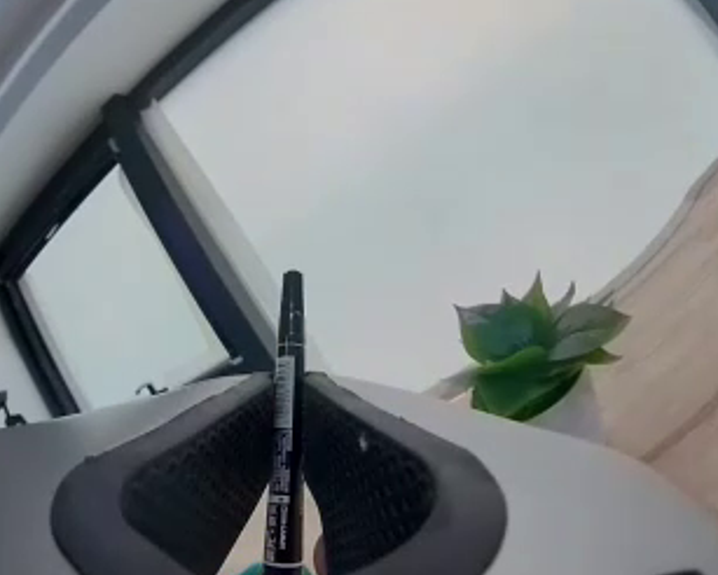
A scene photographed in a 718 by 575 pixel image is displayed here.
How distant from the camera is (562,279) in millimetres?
900

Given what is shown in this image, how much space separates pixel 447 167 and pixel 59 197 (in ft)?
4.073

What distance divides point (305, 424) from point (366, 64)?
95.1cm

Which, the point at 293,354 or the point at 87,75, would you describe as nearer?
the point at 293,354

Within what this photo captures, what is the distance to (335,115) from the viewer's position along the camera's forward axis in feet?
2.820

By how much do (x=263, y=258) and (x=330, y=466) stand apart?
2.946 feet

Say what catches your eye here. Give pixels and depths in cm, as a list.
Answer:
- pen (288,405): 11.6 cm

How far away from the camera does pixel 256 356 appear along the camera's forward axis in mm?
886

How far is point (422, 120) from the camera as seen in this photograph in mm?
846

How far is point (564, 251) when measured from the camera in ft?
2.903

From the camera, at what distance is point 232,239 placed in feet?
3.065

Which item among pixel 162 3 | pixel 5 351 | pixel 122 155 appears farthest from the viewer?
pixel 5 351

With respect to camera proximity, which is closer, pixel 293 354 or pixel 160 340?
pixel 293 354

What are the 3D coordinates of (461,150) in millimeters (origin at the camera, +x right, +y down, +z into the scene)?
(271, -336, 856)

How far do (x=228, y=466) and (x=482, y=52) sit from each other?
3.378 feet

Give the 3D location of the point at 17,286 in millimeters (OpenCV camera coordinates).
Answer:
(-1323, 69, 1017)

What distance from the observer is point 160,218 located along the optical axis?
33.22 inches

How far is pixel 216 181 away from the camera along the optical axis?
3.017 ft
